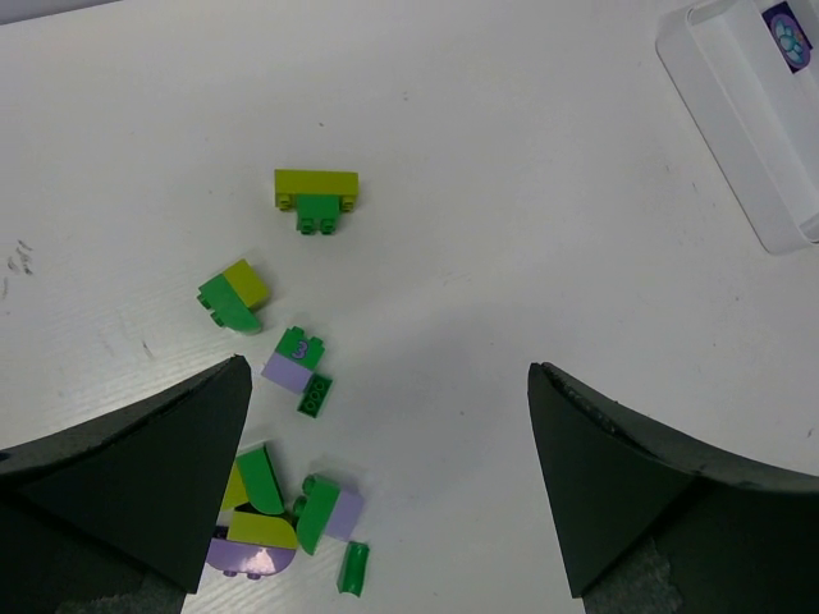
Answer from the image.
> Looking from the bottom of the picture upward, is the purple lego at (348, 508) seen earlier than the purple brick at (283, 371)?
yes
> With the camera turning leftward, would whatever is at the centre of the current view leave the shot earlier or later than the purple brick at (283, 371)?
earlier
> Sweeping your gaze down the frame from its upper edge, which would you notice first, the purple brick at (283, 371) or the purple lego at (348, 508)?
the purple brick
